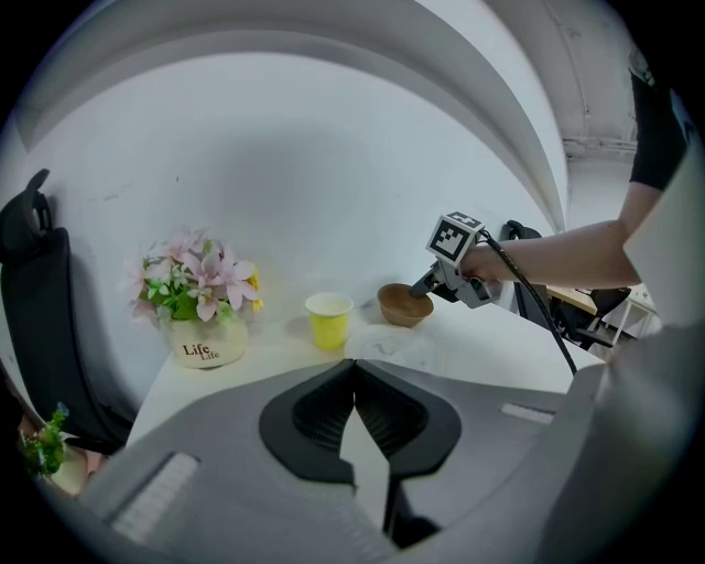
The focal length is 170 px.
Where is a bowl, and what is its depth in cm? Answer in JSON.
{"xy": [402, 304], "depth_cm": 37.1}
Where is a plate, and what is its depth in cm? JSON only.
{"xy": [386, 350], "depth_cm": 25.6}
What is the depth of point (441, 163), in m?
0.373
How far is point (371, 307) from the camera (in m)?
0.404
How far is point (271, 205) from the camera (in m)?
0.265
